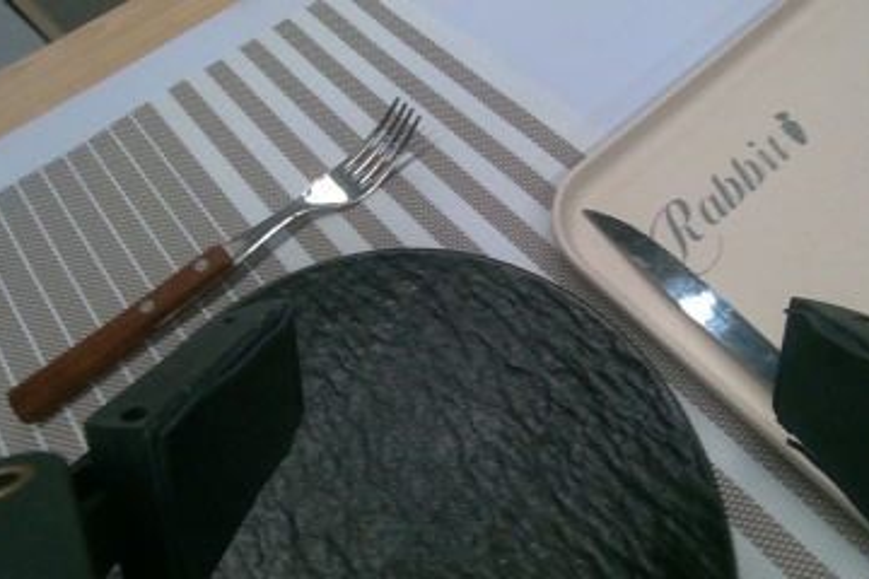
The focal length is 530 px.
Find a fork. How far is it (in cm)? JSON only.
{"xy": [356, 177], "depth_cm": 24.9}
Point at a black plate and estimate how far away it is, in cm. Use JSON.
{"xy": [498, 459], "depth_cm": 17.7}
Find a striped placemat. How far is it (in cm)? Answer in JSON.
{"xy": [187, 172], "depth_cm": 26.0}
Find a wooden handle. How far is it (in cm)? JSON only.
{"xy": [59, 382], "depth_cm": 20.5}
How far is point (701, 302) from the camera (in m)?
0.203
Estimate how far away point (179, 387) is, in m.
0.065
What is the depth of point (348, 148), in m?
0.258
